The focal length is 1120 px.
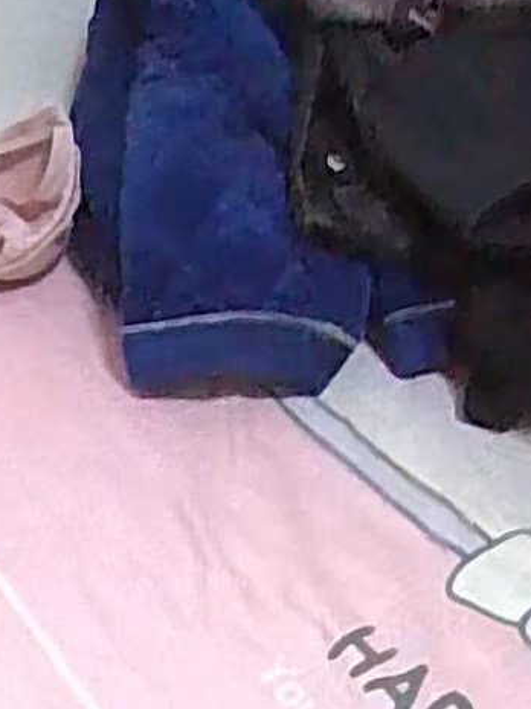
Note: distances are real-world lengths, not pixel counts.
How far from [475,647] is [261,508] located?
0.15m

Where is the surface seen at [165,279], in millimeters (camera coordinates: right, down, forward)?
(-71, -52, 807)

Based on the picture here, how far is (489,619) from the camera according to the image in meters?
0.61

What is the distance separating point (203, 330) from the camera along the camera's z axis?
738 mm

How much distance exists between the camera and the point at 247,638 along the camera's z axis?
59.6cm

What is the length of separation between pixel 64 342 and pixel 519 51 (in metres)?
0.37

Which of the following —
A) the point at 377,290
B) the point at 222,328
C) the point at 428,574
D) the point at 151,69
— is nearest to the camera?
the point at 428,574

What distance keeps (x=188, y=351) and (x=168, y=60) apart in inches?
11.81

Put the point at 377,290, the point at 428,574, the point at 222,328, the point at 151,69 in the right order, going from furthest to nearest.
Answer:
the point at 151,69 > the point at 377,290 > the point at 222,328 > the point at 428,574

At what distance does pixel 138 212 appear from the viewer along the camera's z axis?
84.3 centimetres

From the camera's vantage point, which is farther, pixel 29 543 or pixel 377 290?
pixel 377 290

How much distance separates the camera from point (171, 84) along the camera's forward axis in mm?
923

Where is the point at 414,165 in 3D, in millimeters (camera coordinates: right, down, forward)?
(104, -130, 827)

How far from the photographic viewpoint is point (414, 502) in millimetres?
687

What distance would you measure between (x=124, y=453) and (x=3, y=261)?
0.21 m

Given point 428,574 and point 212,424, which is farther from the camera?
point 212,424

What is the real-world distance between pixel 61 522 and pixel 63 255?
256mm

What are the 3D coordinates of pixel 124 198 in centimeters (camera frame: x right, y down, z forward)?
(-10.6, -11.4, 85.3)

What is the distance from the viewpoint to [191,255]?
803 mm

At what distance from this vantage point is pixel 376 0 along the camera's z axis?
34.61 inches

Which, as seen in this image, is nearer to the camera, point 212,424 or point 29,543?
point 29,543

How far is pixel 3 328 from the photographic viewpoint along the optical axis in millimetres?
838

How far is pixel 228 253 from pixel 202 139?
0.13m
